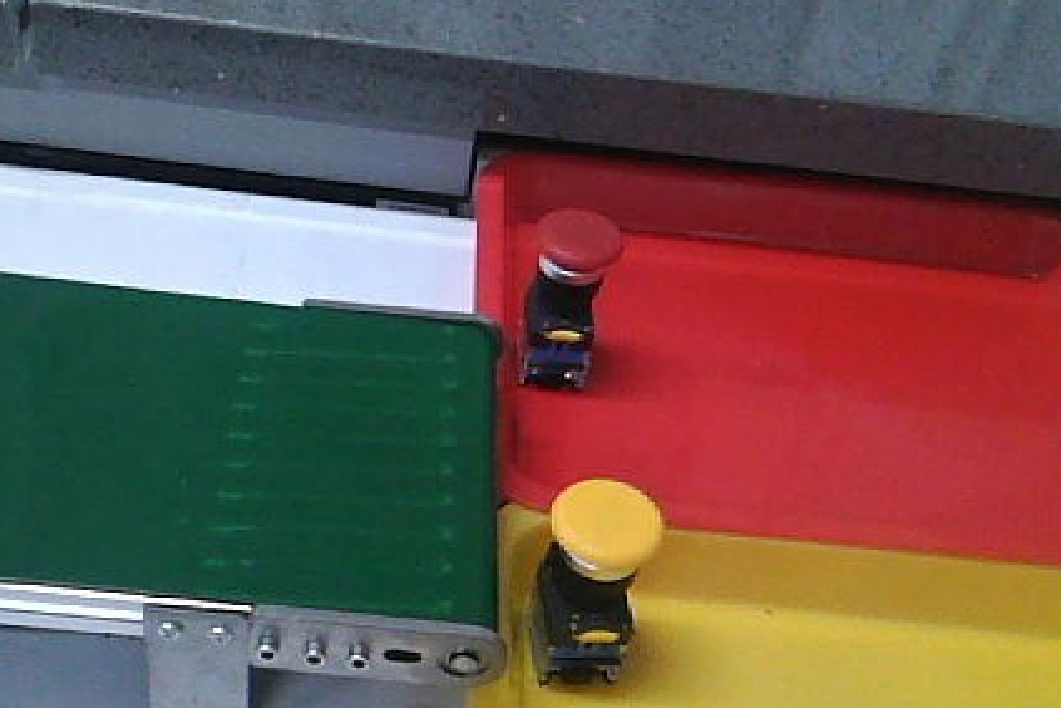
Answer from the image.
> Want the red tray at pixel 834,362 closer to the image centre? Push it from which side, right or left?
right
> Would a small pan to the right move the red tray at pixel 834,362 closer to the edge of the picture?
no
